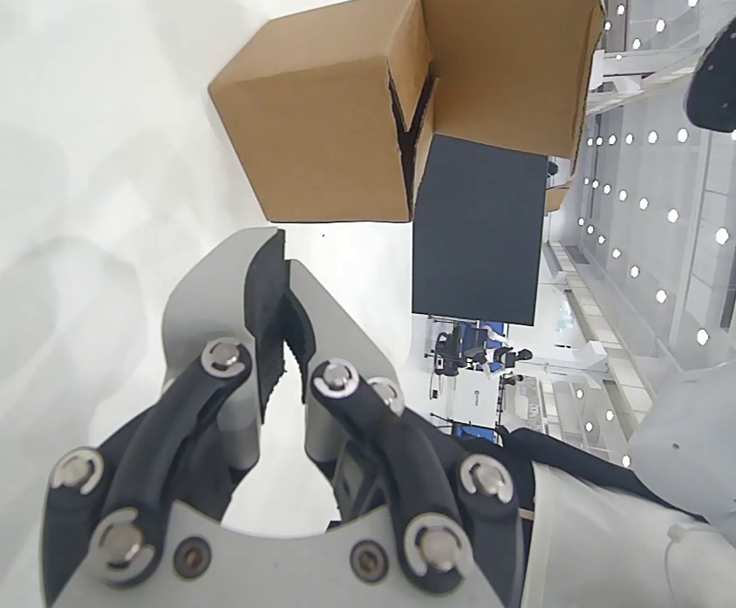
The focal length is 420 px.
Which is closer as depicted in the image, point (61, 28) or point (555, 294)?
point (61, 28)

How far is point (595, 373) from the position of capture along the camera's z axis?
6742 millimetres

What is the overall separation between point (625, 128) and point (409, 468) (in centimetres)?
843.1

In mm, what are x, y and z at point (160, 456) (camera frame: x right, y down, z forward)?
(-35, 26, 68)

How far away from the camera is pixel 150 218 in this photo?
148mm

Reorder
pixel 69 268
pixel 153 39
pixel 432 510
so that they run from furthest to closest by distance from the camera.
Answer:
pixel 153 39
pixel 69 268
pixel 432 510

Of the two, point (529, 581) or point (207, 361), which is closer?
point (207, 361)

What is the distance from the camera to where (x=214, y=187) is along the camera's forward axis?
185 millimetres

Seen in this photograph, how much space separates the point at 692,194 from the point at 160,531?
785.6 cm

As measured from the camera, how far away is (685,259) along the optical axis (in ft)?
21.423

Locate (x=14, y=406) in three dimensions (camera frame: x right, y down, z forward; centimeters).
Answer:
(-10.2, 3.1, 10.4)

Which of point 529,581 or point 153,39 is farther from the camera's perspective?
point 529,581

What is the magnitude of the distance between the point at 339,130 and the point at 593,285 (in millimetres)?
8132

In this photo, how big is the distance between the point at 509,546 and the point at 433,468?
16 millimetres

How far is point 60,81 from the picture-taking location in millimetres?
106

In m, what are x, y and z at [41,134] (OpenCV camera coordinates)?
(-0.096, -0.050, 0.102)

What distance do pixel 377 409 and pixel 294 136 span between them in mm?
143

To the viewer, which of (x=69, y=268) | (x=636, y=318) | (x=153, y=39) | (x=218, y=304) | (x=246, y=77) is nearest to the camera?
(x=218, y=304)

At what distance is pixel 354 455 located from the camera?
85 millimetres

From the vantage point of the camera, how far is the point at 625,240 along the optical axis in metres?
7.340

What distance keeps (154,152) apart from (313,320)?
103mm

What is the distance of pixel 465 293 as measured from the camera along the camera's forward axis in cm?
125.4

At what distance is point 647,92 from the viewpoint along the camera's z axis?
22.059ft
